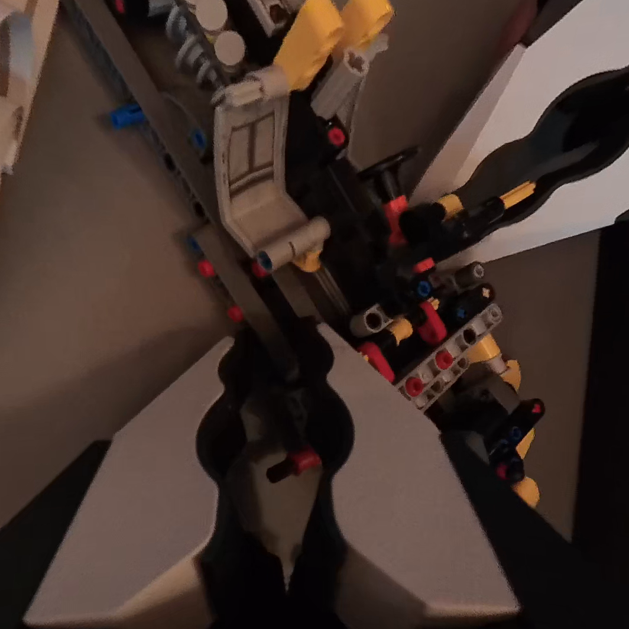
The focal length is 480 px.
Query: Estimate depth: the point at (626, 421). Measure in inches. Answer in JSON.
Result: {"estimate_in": 8.7}
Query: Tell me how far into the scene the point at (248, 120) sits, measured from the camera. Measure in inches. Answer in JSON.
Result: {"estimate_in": 5.1}
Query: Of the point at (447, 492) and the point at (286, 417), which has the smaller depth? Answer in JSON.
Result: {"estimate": "point at (447, 492)"}
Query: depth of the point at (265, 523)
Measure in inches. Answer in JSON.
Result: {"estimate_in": 5.5}
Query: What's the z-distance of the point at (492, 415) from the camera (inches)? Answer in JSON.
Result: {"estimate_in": 6.3}
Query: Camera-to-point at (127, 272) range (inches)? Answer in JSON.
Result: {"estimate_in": 5.5}
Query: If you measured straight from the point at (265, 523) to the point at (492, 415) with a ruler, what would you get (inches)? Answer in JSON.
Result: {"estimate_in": 3.3}
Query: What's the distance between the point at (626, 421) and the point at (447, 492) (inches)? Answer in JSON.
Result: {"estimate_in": 7.3}
